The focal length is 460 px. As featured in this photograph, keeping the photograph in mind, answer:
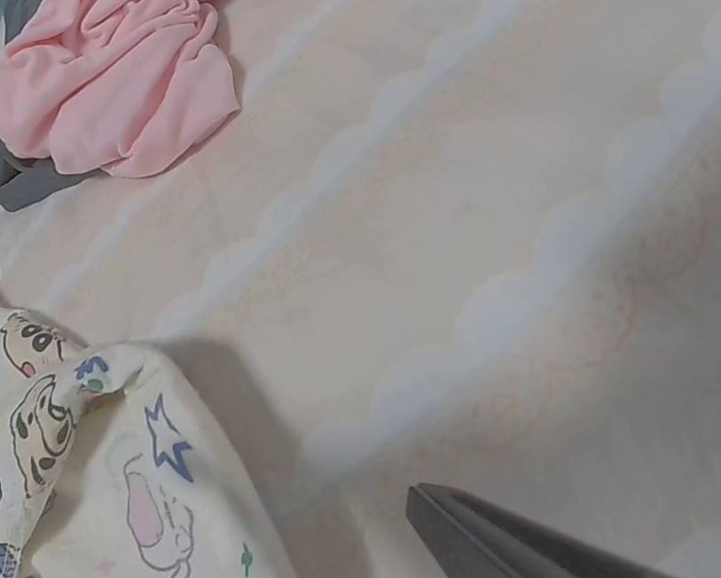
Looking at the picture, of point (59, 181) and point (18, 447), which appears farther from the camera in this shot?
point (59, 181)

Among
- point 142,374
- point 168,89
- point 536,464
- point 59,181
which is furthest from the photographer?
point 59,181

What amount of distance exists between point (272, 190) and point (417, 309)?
76 millimetres

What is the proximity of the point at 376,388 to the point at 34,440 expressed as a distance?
0.377 feet

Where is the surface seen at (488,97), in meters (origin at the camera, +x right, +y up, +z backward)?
(0.045, 0.061, -0.150)

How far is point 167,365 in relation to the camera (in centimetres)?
12.6

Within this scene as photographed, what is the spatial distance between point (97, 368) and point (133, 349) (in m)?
0.014

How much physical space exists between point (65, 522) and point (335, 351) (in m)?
0.131

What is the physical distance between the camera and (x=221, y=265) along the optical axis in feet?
0.554

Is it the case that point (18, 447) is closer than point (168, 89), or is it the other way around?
point (18, 447)

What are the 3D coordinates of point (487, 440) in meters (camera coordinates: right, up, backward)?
(0.032, -0.036, -0.115)

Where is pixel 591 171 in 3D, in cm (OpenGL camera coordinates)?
(6.6, 3.1, -12.8)

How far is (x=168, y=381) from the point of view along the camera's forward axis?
0.123m

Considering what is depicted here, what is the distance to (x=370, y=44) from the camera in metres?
0.182

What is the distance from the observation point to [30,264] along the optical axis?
9.01 inches

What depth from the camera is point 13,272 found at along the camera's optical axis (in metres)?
0.234

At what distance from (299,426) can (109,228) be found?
0.149 metres

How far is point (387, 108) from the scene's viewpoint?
16.5cm

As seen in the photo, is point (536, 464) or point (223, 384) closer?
point (536, 464)

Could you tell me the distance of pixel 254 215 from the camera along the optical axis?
0.172 metres

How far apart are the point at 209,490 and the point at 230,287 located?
0.242 feet

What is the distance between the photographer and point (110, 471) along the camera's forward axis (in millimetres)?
144

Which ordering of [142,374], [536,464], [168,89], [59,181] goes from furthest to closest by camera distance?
[59,181] > [168,89] > [142,374] > [536,464]
